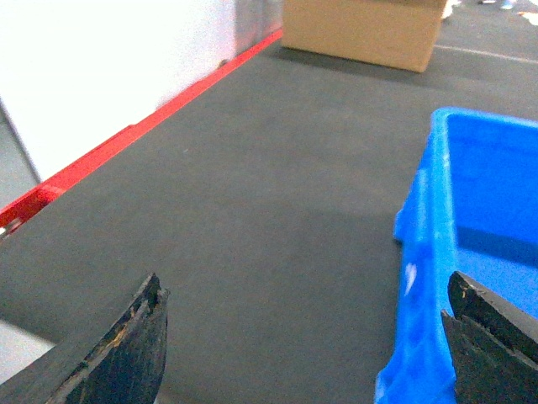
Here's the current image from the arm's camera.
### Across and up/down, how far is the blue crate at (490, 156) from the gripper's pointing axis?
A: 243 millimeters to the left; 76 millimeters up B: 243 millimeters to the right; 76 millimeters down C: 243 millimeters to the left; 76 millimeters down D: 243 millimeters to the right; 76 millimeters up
B: 243 millimeters to the right; 76 millimeters down

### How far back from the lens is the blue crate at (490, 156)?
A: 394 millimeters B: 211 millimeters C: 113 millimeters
A: 394 millimeters

